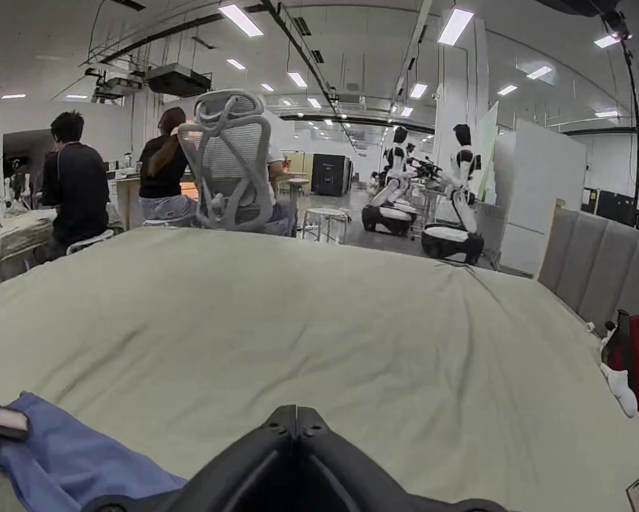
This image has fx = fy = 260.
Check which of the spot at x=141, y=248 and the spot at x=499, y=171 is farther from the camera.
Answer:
spot at x=499, y=171
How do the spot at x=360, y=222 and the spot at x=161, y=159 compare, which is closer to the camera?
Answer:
spot at x=161, y=159
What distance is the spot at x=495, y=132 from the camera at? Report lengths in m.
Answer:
2.81
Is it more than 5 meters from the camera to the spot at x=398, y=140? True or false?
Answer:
false
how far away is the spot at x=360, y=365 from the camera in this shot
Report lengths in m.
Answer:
0.39
